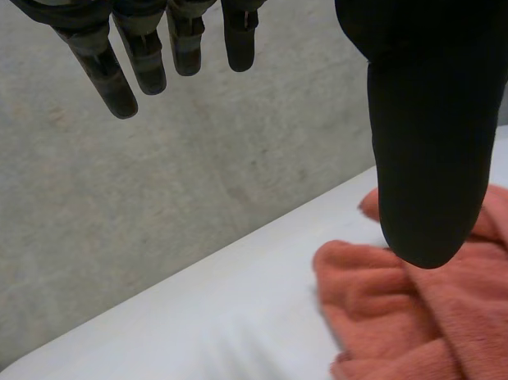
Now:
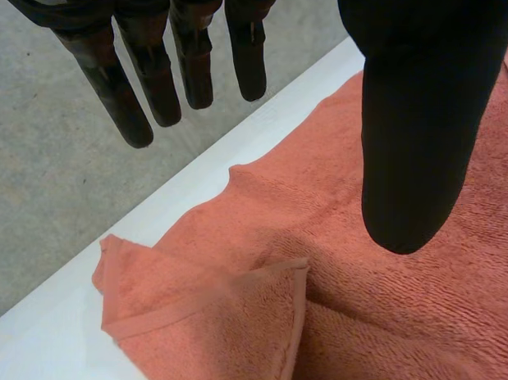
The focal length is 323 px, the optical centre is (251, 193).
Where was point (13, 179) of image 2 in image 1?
[91, 230]
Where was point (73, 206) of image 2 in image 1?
[129, 260]
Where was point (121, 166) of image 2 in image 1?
[176, 234]
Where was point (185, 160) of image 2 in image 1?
[231, 238]
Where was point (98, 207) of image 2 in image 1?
[149, 265]
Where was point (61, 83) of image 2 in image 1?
[147, 161]
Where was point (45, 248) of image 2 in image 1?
[98, 291]
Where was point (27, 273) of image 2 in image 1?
[78, 310]
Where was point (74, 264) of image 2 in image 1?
[116, 311]
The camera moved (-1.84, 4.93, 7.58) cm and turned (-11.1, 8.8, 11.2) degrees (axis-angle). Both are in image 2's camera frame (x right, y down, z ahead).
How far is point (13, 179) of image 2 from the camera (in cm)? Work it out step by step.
Same point in image 1: (91, 230)
Lens distortion: small
Without the rotation = (91, 230) rotated by (11.1, -8.8, -11.2) degrees = (32, 206)
Disparity in y = 206 − 179 = 27 px
Pixels from centre = 206 − 193 = 13 px
Depth = (focal length × move down − pixels from centre × move ahead) / disparity = (323 × 4.93 − 13 × 7.58) / 27 = (1592.39 − 98.54) / 27 = 1493.85 / 27 = 55.3 cm
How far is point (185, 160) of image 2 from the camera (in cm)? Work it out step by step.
Same point in image 1: (231, 238)
Lens distortion: small
Without the rotation = (231, 238) rotated by (11.1, -8.8, -11.2) degrees = (184, 184)
Disparity in y = 184 − 160 = 24 px
Pixels from centre = 184 − 193 = -9 px
Depth = (focal length × move down − pixels from centre × move ahead) / disparity = (323 × 4.93 − (-9) × 7.58) / 24 = (1592.39 − (-68.22)) / 24 = 1660.61 / 24 = 69.2 cm
